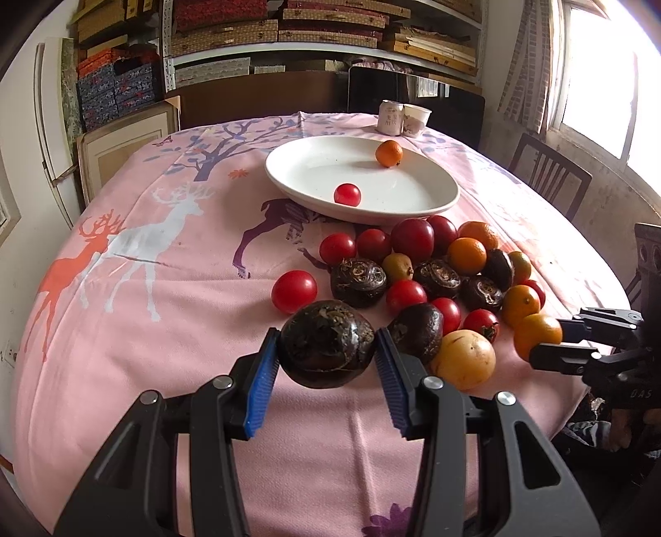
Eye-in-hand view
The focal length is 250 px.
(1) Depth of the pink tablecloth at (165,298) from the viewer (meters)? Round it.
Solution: 0.18 meters
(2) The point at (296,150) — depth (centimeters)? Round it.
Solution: 35 centimeters
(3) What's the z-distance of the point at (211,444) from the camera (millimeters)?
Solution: 50 millimeters
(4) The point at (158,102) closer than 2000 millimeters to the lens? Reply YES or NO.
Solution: YES
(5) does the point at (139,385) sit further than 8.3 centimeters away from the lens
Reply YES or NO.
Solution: YES
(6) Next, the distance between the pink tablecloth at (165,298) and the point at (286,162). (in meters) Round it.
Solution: 0.24 meters
